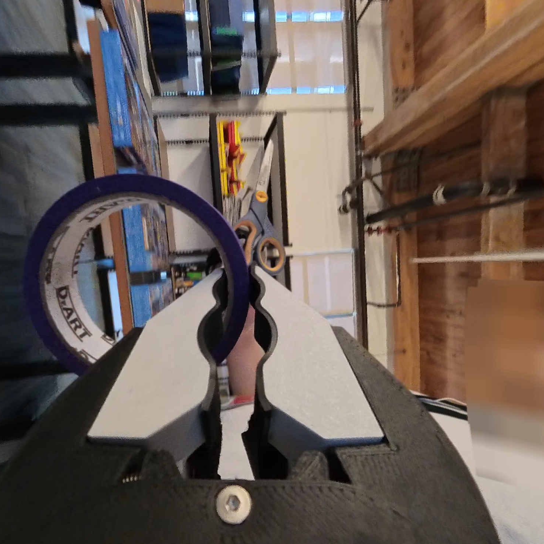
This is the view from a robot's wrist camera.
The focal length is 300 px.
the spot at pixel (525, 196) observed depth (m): 2.13
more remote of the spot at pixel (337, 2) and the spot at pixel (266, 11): spot at pixel (337, 2)
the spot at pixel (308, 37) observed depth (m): 3.62
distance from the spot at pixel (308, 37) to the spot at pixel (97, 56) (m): 3.47
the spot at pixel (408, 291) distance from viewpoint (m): 3.76
